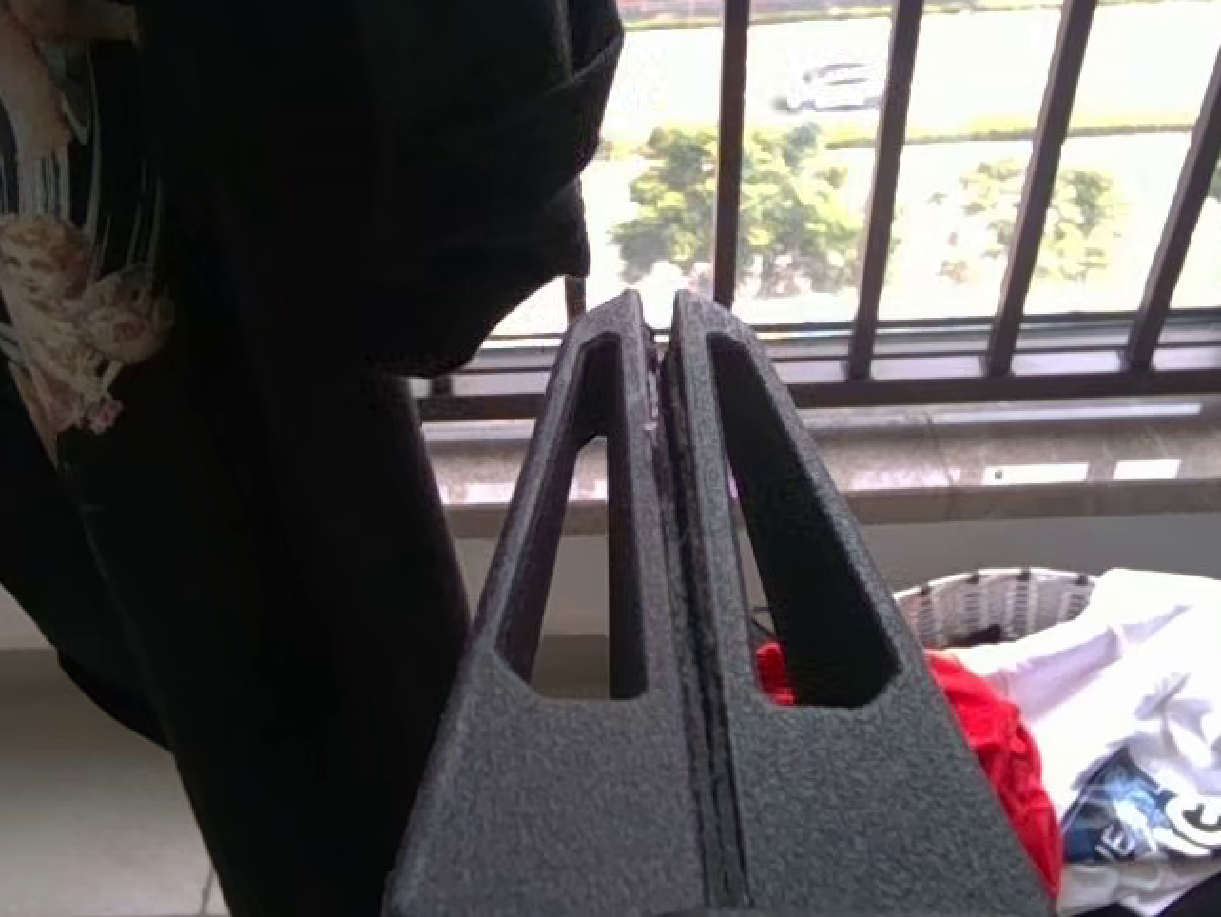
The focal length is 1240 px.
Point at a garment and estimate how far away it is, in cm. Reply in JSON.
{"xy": [1157, 714], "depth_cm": 83.5}
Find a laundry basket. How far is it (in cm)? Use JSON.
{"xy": [995, 604], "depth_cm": 94.7}
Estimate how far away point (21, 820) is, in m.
1.207
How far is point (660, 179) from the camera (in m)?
1.040
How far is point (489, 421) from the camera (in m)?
1.159
